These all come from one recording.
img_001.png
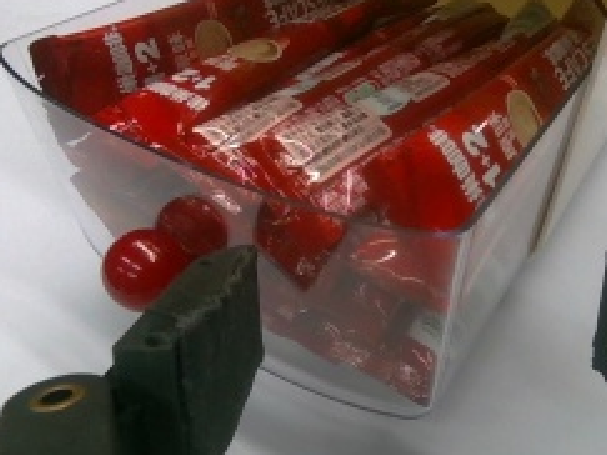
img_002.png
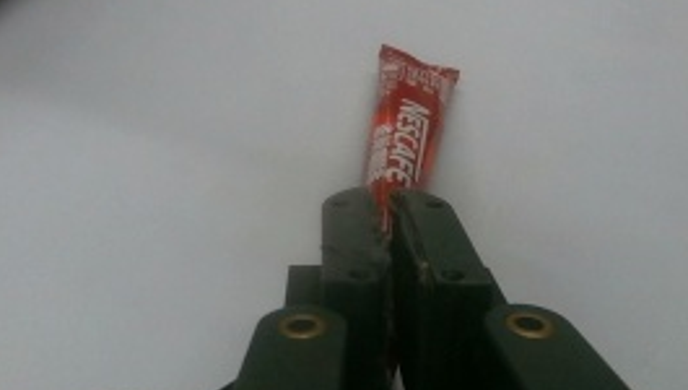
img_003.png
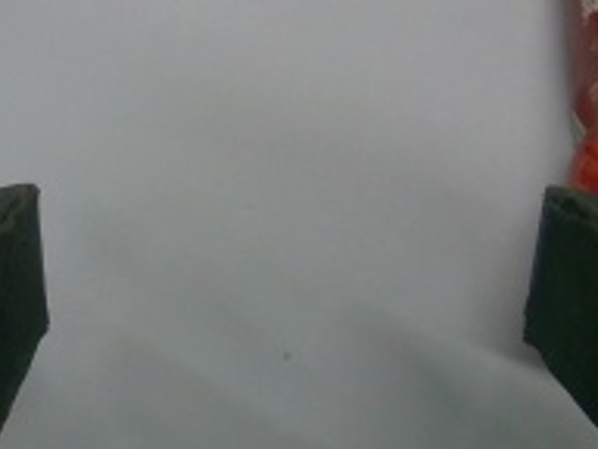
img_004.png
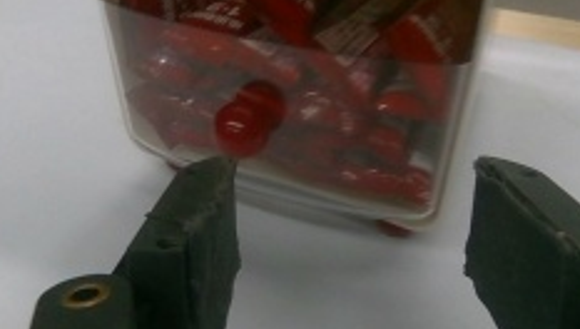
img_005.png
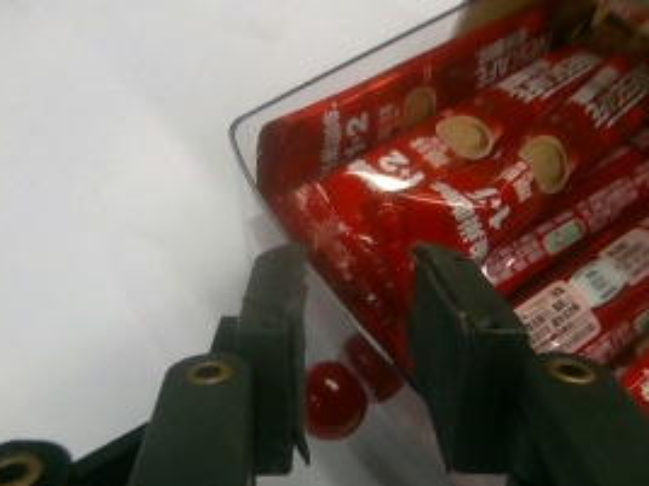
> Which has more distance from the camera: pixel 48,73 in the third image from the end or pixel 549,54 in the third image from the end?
Ranking pixel 549,54 in the third image from the end and pixel 48,73 in the third image from the end by depth, the farther comes out as pixel 549,54 in the third image from the end.
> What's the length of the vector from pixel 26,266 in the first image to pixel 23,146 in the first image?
From pixel 26,266 in the first image to pixel 23,146 in the first image it is 8.0 cm.
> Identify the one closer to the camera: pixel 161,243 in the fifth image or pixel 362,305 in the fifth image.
In the comparison between pixel 161,243 in the fifth image and pixel 362,305 in the fifth image, the closer to the camera is pixel 362,305 in the fifth image.
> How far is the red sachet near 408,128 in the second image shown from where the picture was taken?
The depth of the red sachet near 408,128 in the second image shown is 16.1 cm.
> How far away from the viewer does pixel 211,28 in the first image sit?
Looking through the camera, pixel 211,28 in the first image is about 18.7 cm away.
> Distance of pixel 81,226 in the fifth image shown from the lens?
The estimated depth of pixel 81,226 in the fifth image shown from the camera is 18.0 cm.
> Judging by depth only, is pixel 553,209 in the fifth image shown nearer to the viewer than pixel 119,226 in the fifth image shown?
Yep.
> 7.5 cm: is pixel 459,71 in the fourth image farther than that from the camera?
Yep.
